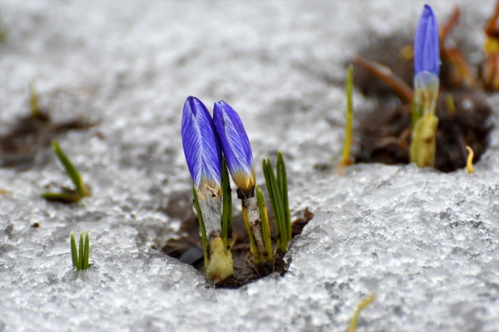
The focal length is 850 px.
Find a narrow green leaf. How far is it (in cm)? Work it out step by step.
Location: (348, 118)
Edges: (346, 164), (351, 64)
Size in pixels = √((351 − 346)² + (164 − 64)²) = 100 px
True size ≈ 4.8 cm
Distance = focal length × true size / size in pixels = 850 × 4.8 / 100 = 40.8 cm
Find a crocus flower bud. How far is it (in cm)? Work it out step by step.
Location: (425, 89)
Edges: (423, 166), (427, 5)
Size in pixels = √((427 − 423)² + (166 − 5)²) = 161 px
True size ≈ 7.4 cm
Distance = focal length × true size / size in pixels = 850 × 7.4 / 161 = 39.1 cm
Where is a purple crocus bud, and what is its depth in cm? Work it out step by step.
Location: (201, 146)
Edges: (191, 97), (214, 193)
Size in pixels = √((214 − 191)² + (193 − 97)²) = 99 px
True size ≈ 3.8 cm
Distance = focal length × true size / size in pixels = 850 × 3.8 / 99 = 32.6 cm
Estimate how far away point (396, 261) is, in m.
0.330
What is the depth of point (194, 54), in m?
0.521
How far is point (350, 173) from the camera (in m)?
0.410
